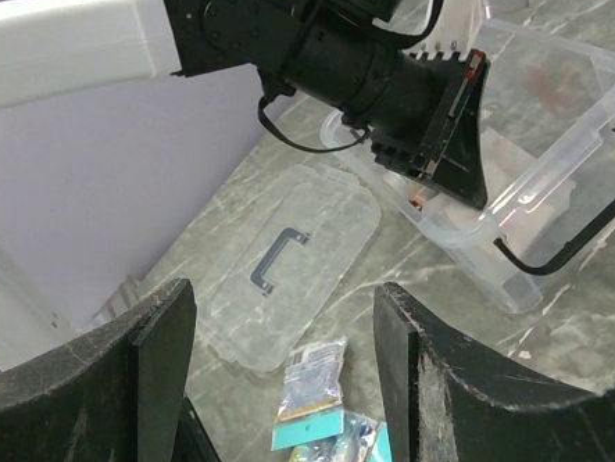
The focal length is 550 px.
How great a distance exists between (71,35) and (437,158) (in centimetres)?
24.8

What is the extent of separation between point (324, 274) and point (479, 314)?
0.595 ft

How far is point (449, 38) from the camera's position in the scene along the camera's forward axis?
14.84 inches

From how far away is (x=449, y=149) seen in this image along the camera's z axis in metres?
0.407

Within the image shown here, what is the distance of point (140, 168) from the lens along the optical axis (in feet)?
2.471

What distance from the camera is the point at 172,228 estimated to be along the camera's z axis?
81.1cm

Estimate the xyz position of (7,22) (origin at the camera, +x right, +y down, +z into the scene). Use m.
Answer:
(-0.157, -0.109, 0.281)

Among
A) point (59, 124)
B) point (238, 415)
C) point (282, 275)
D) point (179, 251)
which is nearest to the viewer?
point (238, 415)

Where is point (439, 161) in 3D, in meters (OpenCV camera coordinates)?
(0.095, -0.050, 0.393)

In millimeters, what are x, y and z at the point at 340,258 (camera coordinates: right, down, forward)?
(35, 29, 571)

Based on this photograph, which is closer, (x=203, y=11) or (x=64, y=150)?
(x=203, y=11)

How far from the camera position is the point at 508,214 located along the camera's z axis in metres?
0.336

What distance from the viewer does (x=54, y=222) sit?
2.375 ft

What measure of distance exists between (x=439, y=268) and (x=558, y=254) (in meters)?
0.148

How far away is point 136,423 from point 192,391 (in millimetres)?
531

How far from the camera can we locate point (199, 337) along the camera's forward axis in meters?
0.645

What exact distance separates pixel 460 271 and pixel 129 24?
32.7 cm

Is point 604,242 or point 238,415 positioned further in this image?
point 238,415

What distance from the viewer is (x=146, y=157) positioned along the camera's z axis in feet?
2.461

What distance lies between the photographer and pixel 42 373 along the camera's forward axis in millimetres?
83

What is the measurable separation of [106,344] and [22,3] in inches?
10.61

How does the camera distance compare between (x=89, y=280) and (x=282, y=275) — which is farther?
(x=89, y=280)

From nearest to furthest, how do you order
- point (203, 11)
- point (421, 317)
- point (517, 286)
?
point (421, 317) < point (203, 11) < point (517, 286)
